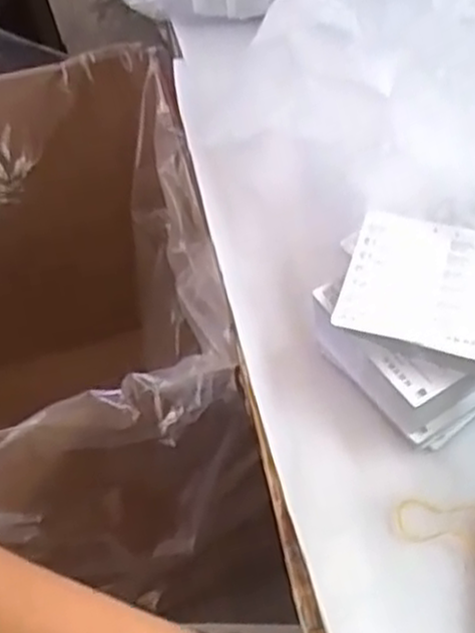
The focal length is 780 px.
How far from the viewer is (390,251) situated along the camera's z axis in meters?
0.466

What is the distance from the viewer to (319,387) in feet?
1.614

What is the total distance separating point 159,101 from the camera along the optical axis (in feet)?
3.103

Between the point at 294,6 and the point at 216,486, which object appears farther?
the point at 216,486

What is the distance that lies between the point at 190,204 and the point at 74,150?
0.272 m

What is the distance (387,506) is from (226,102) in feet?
1.034

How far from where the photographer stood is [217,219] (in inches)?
22.78

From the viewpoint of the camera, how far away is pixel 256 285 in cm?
54.6

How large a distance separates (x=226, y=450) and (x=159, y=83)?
47.0 cm

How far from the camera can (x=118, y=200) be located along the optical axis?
1165 mm

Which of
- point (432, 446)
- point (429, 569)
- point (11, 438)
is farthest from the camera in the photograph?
point (11, 438)

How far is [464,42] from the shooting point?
45.1 centimetres

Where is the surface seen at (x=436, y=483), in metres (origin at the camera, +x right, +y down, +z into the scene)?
(0.115, 0.096, 0.438)

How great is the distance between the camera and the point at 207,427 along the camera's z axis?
2.353 ft

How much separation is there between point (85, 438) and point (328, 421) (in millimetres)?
284

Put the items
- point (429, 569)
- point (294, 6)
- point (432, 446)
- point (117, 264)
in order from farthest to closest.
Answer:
1. point (117, 264)
2. point (294, 6)
3. point (432, 446)
4. point (429, 569)

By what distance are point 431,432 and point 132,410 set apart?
0.310 meters

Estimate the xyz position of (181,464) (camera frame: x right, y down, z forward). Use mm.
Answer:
(-51, 141, 751)

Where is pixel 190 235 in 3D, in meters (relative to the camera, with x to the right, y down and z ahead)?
(-0.045, -0.081, 0.796)

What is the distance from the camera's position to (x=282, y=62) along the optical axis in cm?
53.8

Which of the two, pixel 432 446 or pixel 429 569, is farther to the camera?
pixel 432 446

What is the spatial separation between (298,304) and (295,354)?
38 millimetres

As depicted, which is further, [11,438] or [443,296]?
[11,438]
